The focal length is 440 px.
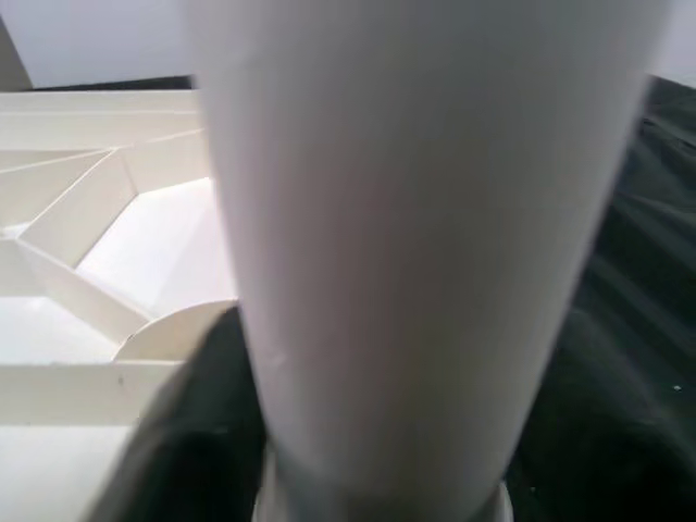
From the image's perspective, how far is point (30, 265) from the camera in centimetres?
20.3

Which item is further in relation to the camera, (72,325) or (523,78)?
(72,325)

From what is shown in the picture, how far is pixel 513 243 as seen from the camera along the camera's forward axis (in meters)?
0.05

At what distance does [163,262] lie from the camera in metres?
0.23

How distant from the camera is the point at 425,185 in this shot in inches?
1.98

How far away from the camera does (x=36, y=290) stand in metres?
0.21

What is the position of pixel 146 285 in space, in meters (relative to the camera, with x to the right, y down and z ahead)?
(-0.098, 0.015, 0.214)

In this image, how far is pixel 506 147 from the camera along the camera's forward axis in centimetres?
4.9

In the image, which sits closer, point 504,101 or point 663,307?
point 504,101

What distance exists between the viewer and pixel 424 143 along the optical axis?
48 mm

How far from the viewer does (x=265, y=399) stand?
2.39 inches

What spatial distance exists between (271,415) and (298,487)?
11mm

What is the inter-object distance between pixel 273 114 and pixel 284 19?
0.40 inches

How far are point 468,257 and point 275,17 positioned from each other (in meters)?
0.04

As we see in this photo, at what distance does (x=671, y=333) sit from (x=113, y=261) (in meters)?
0.26

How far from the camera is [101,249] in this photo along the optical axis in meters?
0.24

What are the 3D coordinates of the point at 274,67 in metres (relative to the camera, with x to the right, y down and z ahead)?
(-0.008, -0.021, 0.049)

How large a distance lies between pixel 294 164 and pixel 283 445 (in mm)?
38

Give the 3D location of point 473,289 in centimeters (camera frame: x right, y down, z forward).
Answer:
(1.6, 0.4, 5.6)

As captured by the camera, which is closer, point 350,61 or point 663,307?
point 350,61
